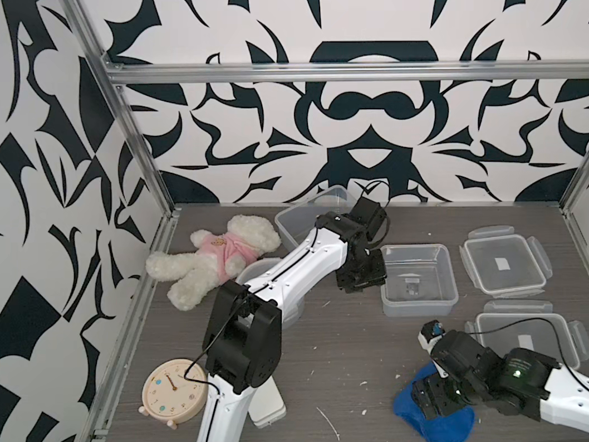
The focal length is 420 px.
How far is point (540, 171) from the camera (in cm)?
119.5
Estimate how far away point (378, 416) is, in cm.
85.6
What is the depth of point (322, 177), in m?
1.203
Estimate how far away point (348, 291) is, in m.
0.869
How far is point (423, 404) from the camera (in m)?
0.707
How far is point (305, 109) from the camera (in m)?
1.039
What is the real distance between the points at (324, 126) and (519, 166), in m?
0.554
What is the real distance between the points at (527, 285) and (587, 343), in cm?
18.5
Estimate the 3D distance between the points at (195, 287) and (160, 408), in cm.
25.6
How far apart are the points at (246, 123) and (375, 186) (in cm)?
39.5
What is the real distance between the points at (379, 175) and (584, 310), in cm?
61.7
